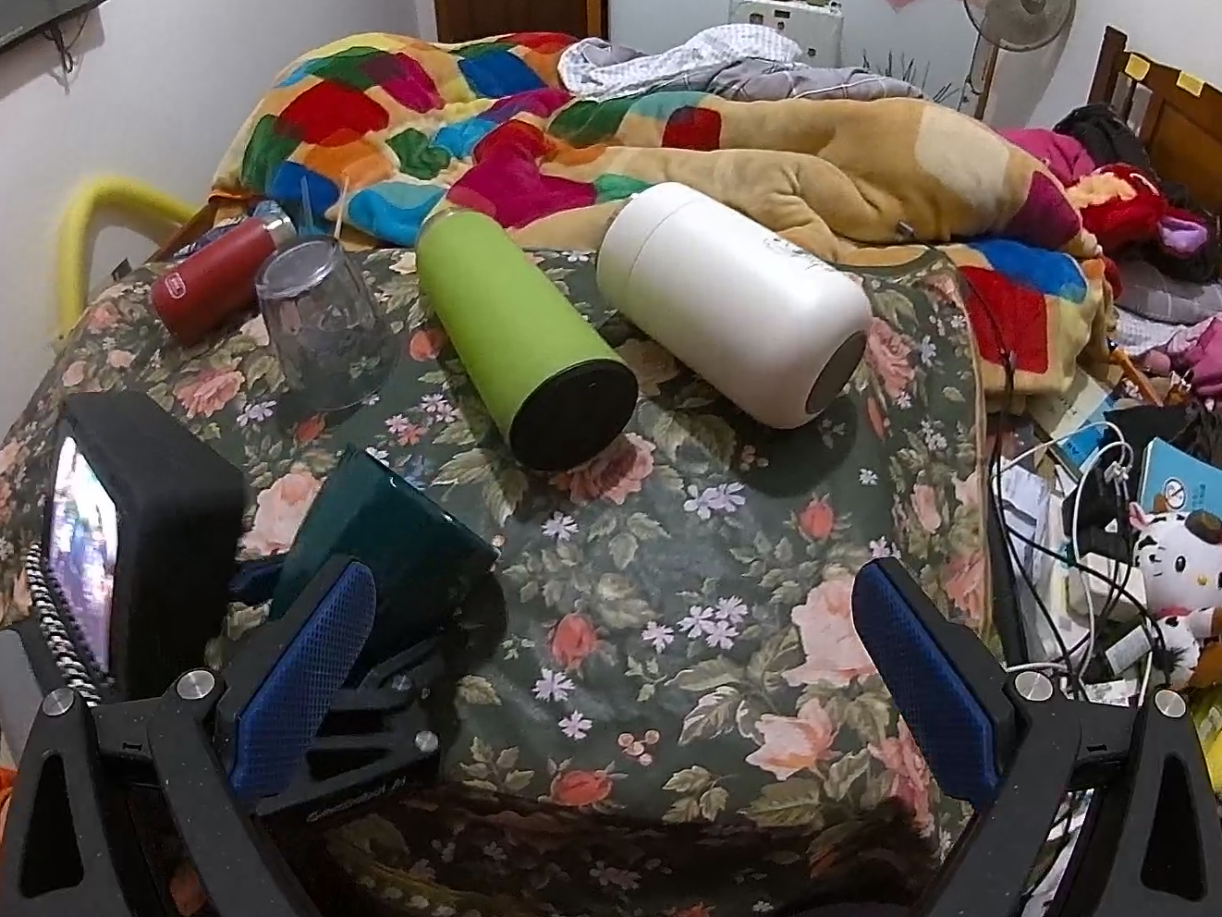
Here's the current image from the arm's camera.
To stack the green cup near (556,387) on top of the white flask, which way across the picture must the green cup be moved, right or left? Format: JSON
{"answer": "right"}

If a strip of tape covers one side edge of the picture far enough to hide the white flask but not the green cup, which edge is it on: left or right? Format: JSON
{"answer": "right"}

